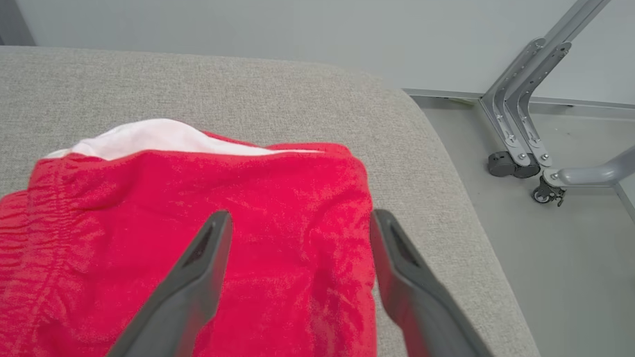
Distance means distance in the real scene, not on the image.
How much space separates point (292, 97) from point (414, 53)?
1.655 feet

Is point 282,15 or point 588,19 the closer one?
point 282,15

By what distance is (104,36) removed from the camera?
0.52 meters

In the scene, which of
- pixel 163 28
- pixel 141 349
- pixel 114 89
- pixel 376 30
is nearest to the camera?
pixel 141 349

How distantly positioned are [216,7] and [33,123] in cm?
41.1

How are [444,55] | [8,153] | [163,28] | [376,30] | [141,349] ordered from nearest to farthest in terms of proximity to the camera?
1. [141,349]
2. [8,153]
3. [163,28]
4. [376,30]
5. [444,55]

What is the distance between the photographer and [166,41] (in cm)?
55.9

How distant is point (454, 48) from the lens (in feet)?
2.37

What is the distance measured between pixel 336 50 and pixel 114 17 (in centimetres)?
37.8

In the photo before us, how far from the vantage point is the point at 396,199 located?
0.841 feet

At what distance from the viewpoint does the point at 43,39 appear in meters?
0.50

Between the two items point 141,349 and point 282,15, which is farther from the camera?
point 282,15

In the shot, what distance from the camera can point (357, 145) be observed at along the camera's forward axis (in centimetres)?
28.0

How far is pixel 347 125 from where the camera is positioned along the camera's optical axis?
0.29 metres

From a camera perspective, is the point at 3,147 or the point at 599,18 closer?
the point at 3,147

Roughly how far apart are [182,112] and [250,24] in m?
0.39

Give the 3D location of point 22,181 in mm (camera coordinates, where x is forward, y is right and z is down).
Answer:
(171, -160, 1)

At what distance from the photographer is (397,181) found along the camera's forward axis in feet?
0.88

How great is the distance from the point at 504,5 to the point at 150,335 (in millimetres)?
791

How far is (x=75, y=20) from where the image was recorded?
492 mm

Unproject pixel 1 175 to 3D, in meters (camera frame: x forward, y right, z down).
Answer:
(0.169, -0.171, -0.002)

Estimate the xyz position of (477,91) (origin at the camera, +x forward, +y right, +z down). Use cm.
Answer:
(86.8, 38.9, -21.1)

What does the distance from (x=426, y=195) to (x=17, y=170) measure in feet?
0.88
